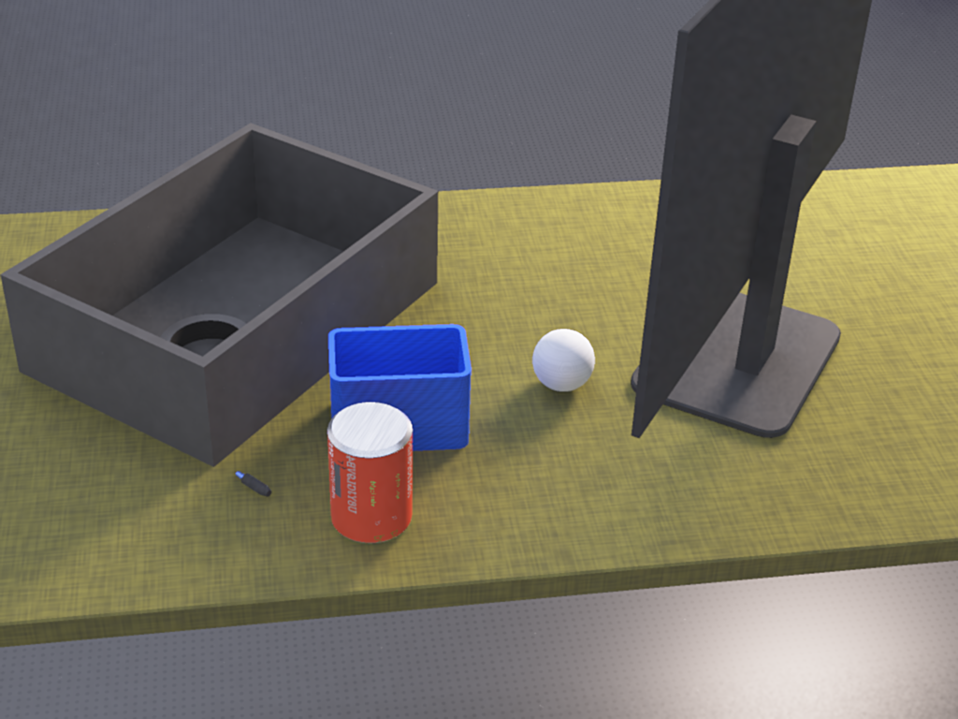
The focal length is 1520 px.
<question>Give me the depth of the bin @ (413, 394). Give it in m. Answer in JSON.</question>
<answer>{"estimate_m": 1.43}</answer>
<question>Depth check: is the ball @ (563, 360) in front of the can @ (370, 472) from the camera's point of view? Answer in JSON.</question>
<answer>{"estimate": false}</answer>
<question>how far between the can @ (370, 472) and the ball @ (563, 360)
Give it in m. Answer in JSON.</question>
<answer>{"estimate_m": 0.28}</answer>
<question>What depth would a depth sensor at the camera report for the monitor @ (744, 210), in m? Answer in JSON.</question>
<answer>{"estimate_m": 1.40}</answer>
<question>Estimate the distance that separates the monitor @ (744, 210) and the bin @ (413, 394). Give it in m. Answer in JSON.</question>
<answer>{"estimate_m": 0.35}</answer>
